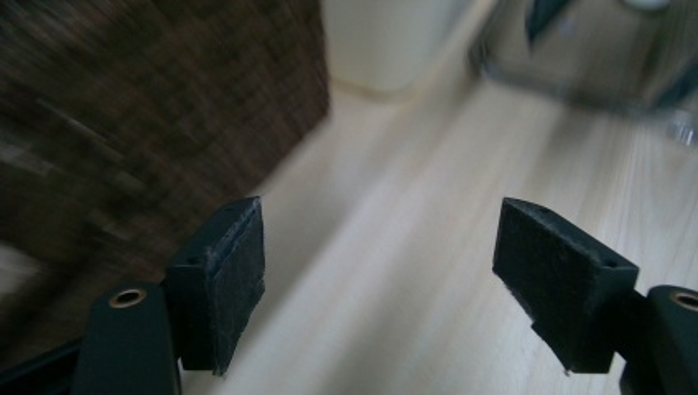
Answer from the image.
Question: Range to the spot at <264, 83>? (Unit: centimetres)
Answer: 15.9 centimeters.

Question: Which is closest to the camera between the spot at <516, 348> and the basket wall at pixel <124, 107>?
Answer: The basket wall at pixel <124, 107>.

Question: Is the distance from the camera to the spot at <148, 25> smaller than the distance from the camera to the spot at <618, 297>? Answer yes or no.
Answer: No.

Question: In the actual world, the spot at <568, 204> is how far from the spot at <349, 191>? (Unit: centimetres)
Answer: 11.7 centimeters.

